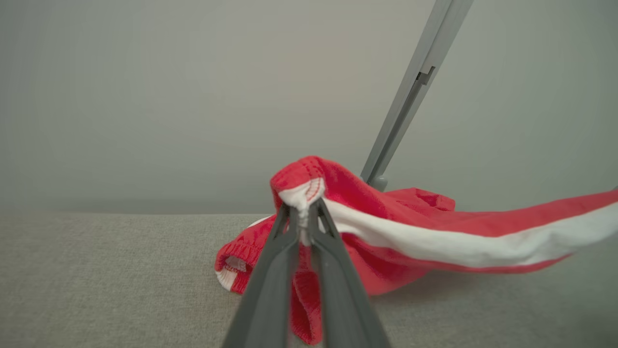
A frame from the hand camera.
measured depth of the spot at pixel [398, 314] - 7.4 in
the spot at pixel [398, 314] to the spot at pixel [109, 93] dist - 17.4 in
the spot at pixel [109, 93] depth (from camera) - 12.5 in
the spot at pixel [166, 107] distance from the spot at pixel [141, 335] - 12.4 in
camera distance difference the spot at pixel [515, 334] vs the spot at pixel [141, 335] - 2.4 in
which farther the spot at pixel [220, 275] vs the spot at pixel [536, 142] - The spot at pixel [536, 142]
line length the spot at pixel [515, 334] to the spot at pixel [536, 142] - 21.0 in
